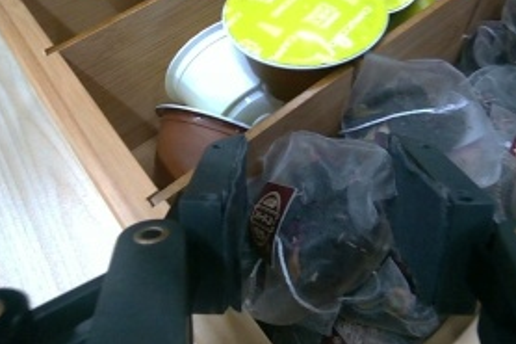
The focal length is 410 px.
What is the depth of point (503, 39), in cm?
15.2
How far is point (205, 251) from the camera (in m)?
0.071
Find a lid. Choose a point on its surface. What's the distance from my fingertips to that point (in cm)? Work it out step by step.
Where the fingertips would meet: pixel (313, 162), depth ≈ 11.2 cm
Lid: pixel (305, 15), depth ≈ 12.5 cm
Ahead = object depth - fingertip depth = 12.5 - 11.2 = 1.3 cm
Right of the fingertips ≈ -0.1 cm
Down from the fingertips ≈ -4.5 cm
Distance = √(ahead² + right² + down²) = √(1.3² + (-0.1)² + (-4.5)²) = 4.7 cm
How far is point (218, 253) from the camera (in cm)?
7.1
